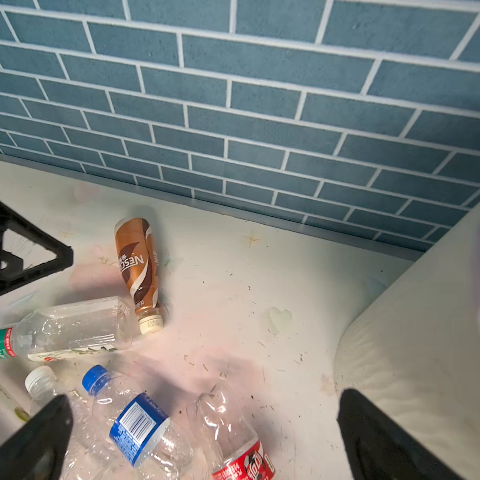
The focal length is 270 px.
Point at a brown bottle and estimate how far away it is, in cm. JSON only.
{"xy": [135, 245], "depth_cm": 40.2}
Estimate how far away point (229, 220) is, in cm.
49.6
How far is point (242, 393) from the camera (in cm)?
35.9
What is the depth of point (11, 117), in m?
0.519
